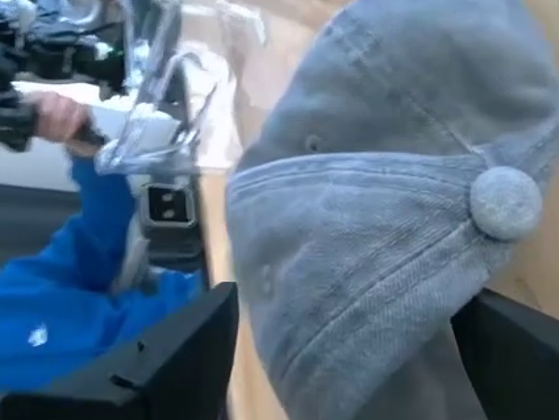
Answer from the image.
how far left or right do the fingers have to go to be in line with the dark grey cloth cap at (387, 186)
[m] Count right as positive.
0.008

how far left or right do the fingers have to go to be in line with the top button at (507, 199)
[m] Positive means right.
0.034

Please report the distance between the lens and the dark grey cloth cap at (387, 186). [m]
0.104

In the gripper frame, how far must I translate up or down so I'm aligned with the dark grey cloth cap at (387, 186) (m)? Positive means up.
0.028

